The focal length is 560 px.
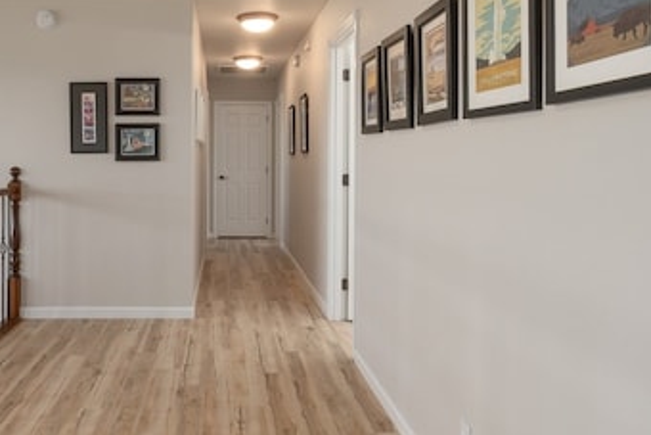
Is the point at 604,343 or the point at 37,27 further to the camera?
the point at 37,27

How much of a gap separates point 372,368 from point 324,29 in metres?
2.70

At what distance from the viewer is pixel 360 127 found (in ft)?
11.2

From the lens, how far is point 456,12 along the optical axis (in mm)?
2025

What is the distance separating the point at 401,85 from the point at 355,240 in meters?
1.19

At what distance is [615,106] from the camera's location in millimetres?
1244

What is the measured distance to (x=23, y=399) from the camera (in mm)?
2633

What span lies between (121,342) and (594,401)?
2988 mm

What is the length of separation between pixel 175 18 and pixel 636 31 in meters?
3.55

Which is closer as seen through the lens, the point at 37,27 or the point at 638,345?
the point at 638,345

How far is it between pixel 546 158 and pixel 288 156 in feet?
19.2

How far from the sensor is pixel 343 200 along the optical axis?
4.39 metres

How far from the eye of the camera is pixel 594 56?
4.22 feet

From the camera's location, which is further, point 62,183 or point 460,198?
point 62,183

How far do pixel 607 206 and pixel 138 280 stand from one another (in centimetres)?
355

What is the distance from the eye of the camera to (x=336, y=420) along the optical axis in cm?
270

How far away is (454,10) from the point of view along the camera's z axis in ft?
6.65

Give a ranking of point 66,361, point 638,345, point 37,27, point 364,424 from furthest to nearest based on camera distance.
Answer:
1. point 37,27
2. point 66,361
3. point 364,424
4. point 638,345

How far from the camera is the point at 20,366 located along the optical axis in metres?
3.04

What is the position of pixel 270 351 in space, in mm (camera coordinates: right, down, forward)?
(-366, 832, 3573)

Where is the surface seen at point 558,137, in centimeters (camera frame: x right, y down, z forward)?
(54, -20, 145)

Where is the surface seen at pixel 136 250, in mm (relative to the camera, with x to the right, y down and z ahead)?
(-1456, 248, 4131)

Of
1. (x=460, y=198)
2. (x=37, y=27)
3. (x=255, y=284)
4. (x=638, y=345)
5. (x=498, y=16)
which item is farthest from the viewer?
(x=255, y=284)
